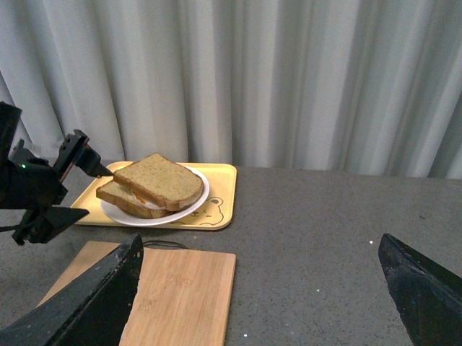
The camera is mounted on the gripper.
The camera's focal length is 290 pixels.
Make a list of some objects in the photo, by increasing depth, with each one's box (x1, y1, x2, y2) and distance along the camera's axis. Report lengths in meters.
1. wooden cutting board: [40, 241, 236, 346], 0.365 m
2. sandwich: [96, 153, 204, 218], 0.501 m
3. white plate: [100, 167, 210, 227], 0.508 m
4. yellow tray: [71, 161, 237, 231], 0.548 m

